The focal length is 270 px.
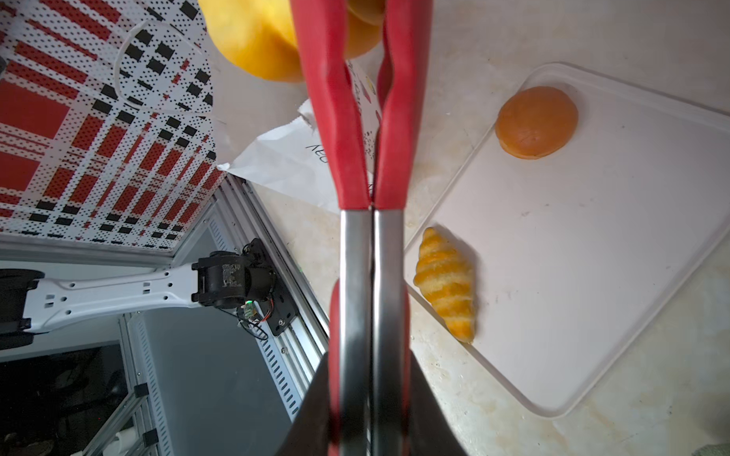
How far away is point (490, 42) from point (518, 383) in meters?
0.485

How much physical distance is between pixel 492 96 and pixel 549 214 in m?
0.196

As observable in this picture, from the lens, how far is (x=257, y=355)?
0.546 meters

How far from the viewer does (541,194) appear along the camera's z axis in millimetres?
367

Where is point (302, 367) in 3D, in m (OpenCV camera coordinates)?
(-0.115, 0.238, 0.494)

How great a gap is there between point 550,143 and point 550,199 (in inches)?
2.74

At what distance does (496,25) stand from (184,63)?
56.8cm

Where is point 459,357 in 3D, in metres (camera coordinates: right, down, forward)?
(0.134, 0.171, 0.381)

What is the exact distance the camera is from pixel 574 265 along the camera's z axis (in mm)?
338

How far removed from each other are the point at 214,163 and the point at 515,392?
736 millimetres

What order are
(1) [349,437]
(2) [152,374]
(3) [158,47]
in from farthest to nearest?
(2) [152,374], (3) [158,47], (1) [349,437]

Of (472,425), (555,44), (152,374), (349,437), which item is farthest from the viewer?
(152,374)

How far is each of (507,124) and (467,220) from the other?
0.137m

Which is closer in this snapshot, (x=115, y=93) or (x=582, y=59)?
(x=582, y=59)

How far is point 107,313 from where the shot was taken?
377mm

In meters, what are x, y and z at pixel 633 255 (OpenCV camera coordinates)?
(0.317, 0.030, 0.314)

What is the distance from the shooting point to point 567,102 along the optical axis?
13.22 inches

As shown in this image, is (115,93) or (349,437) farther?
(115,93)

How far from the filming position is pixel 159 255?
730 millimetres

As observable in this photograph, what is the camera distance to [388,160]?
0.062 meters

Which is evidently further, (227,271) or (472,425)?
(227,271)

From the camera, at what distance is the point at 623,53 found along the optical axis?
1.153 ft

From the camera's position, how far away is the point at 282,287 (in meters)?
0.539
